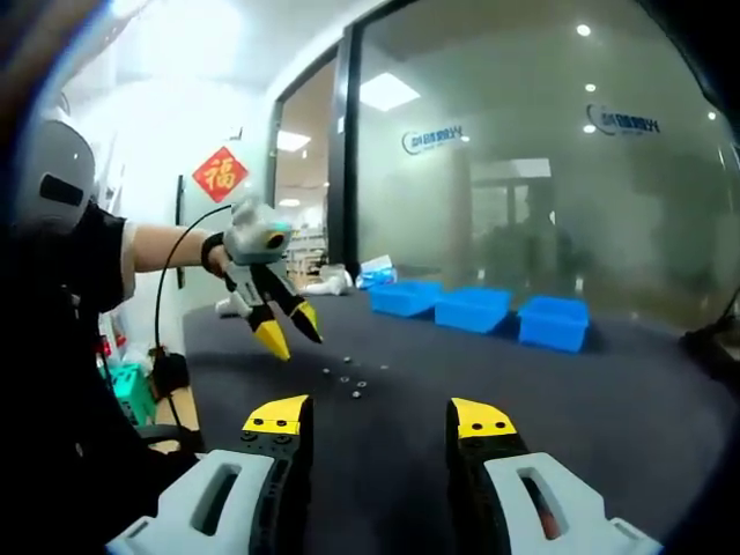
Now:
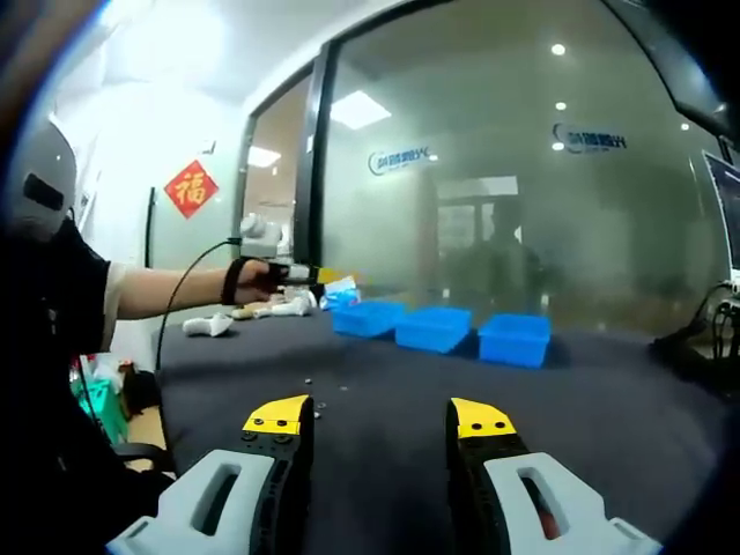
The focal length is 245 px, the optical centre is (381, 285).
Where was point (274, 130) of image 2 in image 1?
[302, 114]
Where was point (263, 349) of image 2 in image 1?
hidden
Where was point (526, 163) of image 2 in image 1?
[558, 145]
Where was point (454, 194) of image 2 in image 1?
[487, 176]
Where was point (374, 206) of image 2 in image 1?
[408, 186]
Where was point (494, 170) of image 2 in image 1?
[526, 152]
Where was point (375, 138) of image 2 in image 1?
[406, 118]
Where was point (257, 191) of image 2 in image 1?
[288, 174]
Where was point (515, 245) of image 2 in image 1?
[548, 228]
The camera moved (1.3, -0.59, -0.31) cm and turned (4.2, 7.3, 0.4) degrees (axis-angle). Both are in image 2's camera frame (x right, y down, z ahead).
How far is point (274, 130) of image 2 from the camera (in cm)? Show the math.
In image 1: (302, 114)
Lens distortion: too large to triangulate
Depth: about 133.9 cm
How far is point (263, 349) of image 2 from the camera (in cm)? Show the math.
In image 1: hidden, so can't triangulate
Depth: about 41.6 cm
